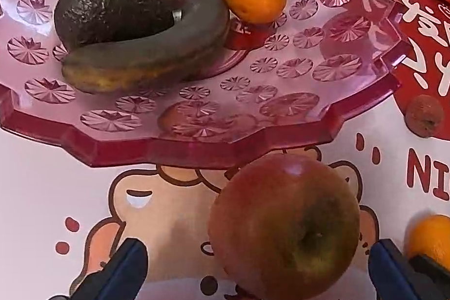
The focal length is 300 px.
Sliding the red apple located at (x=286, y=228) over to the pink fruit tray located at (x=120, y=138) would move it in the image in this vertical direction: up.
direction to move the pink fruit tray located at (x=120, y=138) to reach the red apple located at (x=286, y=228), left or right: right
